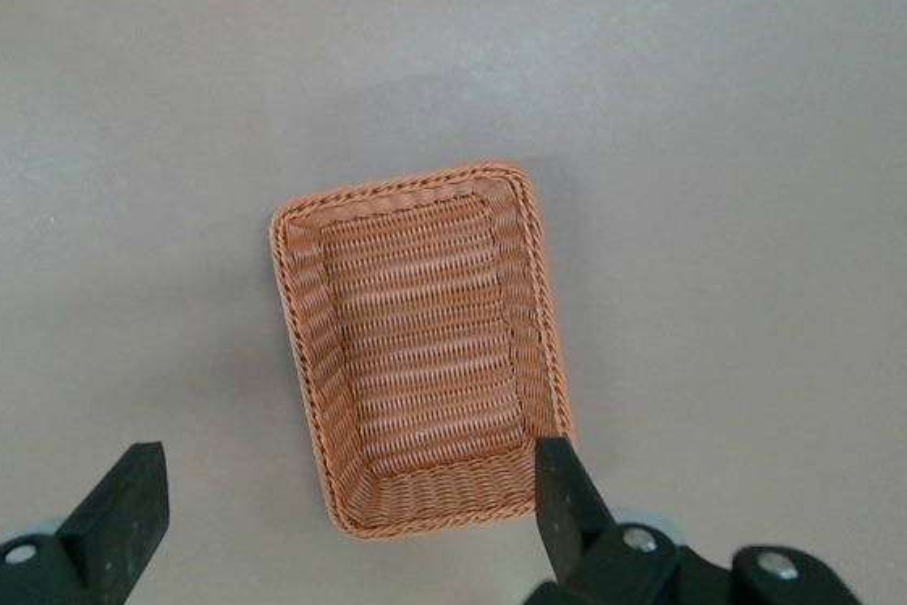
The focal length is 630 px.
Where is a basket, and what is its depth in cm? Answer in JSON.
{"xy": [413, 277], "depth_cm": 62.6}
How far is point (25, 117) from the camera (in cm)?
62.4
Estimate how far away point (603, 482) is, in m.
0.651
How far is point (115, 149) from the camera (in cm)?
62.5
